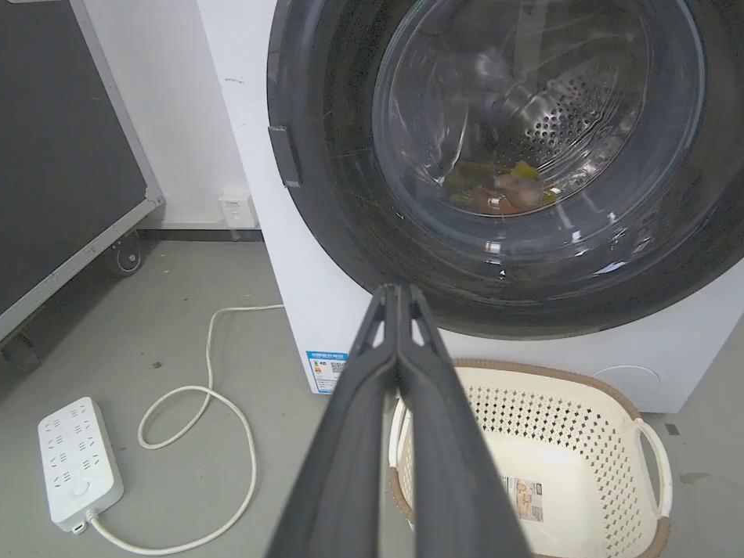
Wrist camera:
Prompt: Which side of the image would the small laundry basket at column 564, row 427 move toward on its way to the power strip, the left or the right?
Response: left

Prompt: Horizontal direction for moving the machine at column 543, row 157 to the power strip? (left/right)
Response: left

Prompt: Is the width of the power strip shorter than 20 centimeters? True or false?
Response: true

Prompt: With the small laundry basket at column 564, row 427 as the reference, is the machine at column 543, row 157 down or up on screen?
Response: up

